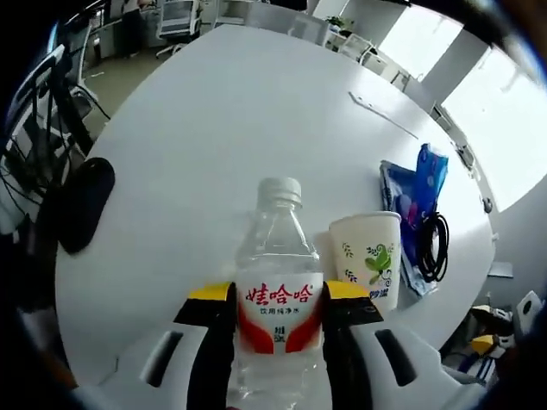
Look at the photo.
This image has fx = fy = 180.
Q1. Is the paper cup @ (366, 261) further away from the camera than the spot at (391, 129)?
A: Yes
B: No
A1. B

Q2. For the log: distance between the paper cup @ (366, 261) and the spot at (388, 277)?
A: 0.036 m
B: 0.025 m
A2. B

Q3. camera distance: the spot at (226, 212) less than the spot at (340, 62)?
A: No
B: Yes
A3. B

